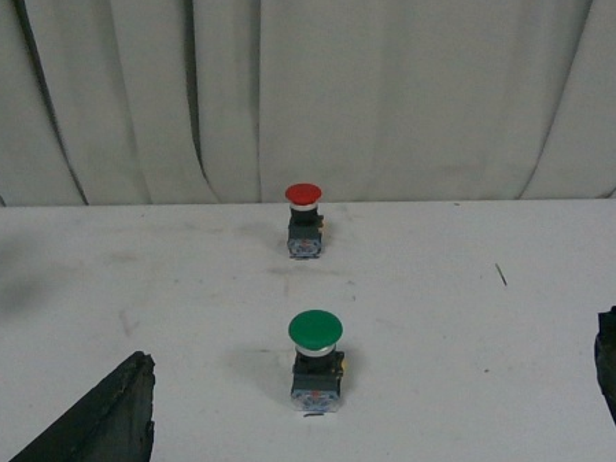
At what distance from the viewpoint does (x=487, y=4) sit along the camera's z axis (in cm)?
55.0

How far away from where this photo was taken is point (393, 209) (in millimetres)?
690

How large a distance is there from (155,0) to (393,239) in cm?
35.8

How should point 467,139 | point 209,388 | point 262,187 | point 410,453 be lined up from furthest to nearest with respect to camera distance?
point 262,187, point 467,139, point 209,388, point 410,453

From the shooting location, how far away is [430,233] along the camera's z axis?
636mm

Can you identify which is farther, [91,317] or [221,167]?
[221,167]

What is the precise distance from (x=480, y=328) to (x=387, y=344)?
3.51 inches

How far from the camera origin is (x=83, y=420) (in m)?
0.078

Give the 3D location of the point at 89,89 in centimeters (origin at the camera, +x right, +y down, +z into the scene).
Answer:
(-24.6, -15.9, 61.5)

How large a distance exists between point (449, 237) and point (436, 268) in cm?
6.7

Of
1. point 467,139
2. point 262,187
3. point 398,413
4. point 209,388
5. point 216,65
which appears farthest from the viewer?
point 262,187

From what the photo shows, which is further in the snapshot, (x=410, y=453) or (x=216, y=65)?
(x=216, y=65)

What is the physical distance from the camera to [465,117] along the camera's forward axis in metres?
0.624

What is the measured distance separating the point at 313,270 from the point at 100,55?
330 mm

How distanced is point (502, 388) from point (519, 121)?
33.1 cm

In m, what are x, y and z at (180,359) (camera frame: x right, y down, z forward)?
(-0.110, 0.111, 0.470)

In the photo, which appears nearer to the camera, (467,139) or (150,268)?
(150,268)

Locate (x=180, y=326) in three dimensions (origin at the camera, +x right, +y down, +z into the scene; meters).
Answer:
(-0.118, 0.089, 0.507)

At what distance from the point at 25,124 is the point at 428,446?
0.564 m

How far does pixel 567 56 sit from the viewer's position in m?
0.584

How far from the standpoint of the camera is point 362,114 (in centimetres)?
62.2

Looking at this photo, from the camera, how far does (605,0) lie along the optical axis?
21.10 inches

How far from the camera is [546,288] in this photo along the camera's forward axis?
54.2 cm
